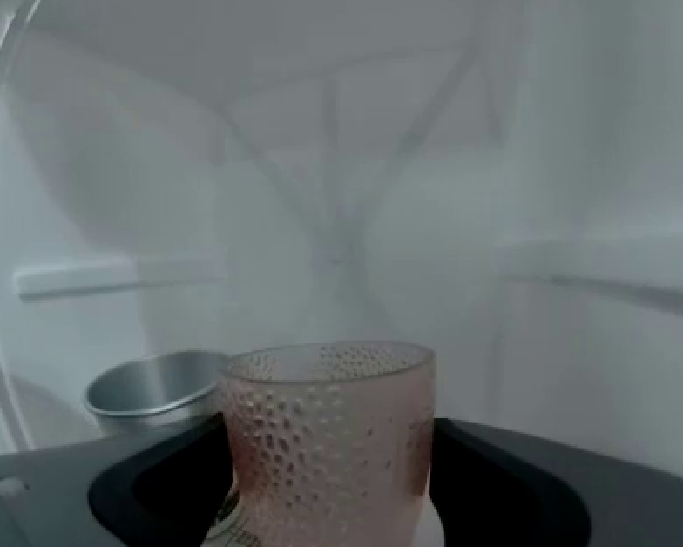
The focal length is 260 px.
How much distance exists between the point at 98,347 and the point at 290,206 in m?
0.16

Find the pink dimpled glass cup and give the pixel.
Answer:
(330, 457)

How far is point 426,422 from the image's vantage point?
0.07 meters

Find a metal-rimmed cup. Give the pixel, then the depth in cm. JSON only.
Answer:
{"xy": [159, 384], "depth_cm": 12.6}

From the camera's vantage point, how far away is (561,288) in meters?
0.14

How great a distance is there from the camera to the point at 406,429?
0.06 meters

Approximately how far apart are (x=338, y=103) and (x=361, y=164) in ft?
0.17

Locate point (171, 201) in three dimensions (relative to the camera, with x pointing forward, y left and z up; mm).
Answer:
(175, 127, 56)

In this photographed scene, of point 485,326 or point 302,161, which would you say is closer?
point 485,326

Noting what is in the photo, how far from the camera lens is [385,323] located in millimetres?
175

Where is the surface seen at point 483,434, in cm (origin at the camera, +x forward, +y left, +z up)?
(6.0, -4.0, -4.4)

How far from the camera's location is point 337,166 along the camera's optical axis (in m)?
0.18

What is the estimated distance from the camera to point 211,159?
208 millimetres

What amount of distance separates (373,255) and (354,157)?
0.225 feet

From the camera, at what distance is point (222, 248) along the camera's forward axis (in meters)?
0.21

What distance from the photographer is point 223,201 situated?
0.21m

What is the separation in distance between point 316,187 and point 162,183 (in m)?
0.11
